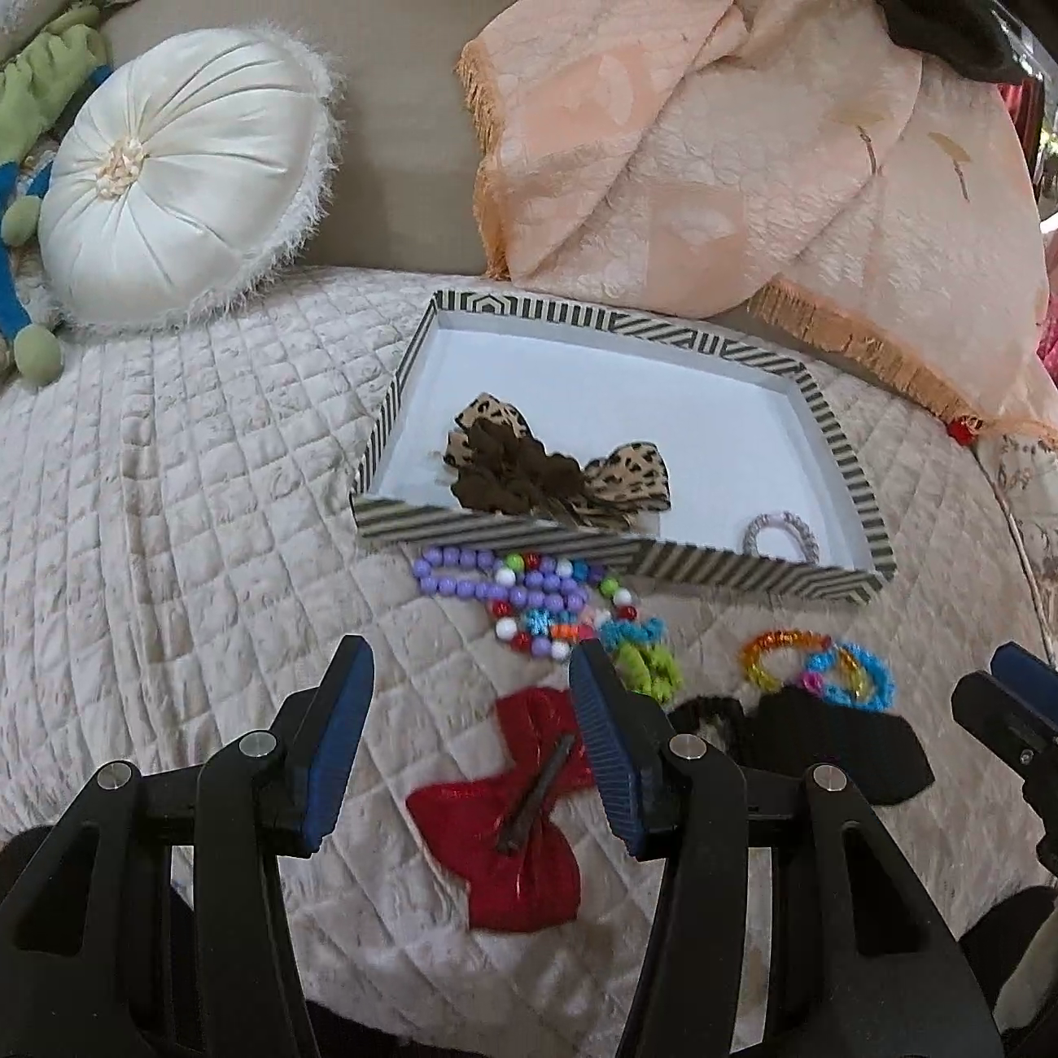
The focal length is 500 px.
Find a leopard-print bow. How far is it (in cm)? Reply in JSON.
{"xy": [504, 468], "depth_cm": 25.5}
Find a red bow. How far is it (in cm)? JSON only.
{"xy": [522, 890], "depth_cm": 15.2}
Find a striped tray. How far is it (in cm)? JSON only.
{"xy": [382, 519], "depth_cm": 25.6}
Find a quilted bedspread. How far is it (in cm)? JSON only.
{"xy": [133, 556], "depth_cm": 25.0}
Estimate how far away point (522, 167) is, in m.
0.365
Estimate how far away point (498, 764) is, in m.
0.199
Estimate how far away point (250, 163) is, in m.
0.331
